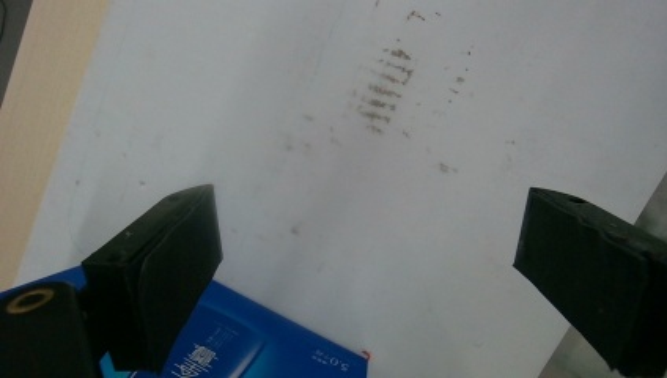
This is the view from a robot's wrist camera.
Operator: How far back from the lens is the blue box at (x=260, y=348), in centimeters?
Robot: The blue box at (x=260, y=348) sits about 26.3 centimeters away.
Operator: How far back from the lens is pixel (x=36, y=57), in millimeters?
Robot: 346 millimeters from the camera.
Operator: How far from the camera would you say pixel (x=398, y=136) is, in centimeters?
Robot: That's 29.6 centimeters.
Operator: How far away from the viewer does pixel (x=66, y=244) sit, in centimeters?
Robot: Roughly 34.4 centimeters from the viewpoint.
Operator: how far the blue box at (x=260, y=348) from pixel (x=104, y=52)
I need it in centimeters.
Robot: Looks like 30.1 centimeters.
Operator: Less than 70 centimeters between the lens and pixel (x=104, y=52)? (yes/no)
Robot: yes
